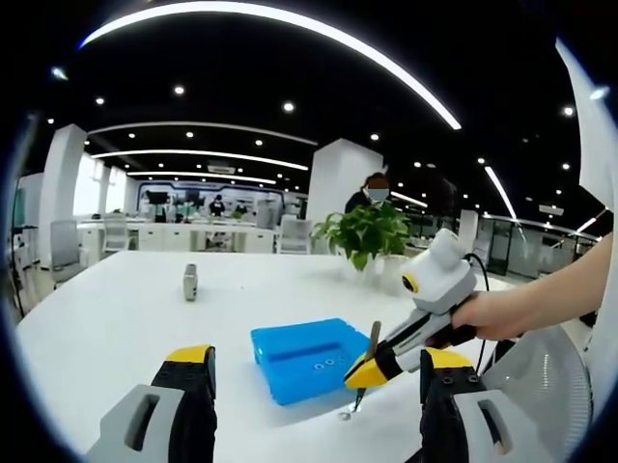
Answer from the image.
Say how far point column 160, row 141 is from point column 262, row 139. In m, please. Tell me briefly.
Looks like 2.48 meters.
Looking at this photo, what's the depth of point column 180, row 190? In m, please. Tell me briefly.
4.31 meters, roughly.
For this image, determine the depth of point column 429, row 340. In m, please. Tell me briefly.
It's about 0.17 meters away.
Which is closer to the camera if you compare point column 365, row 229 and point column 205, row 121? Tell me briefly.
Closer: point column 365, row 229
Which is more close to camera, point column 470, row 196 or point column 160, row 141? Tell me briefly.
It's point column 160, row 141.
camera to point column 262, row 139 distance pls
In m, please. Tell me briefly.
Around 3.78 meters.
Give the 3D distance separating point column 429, row 340 and point column 180, row 190. In m, please. Tell me briefly.
Around 5.90 meters, point to point.
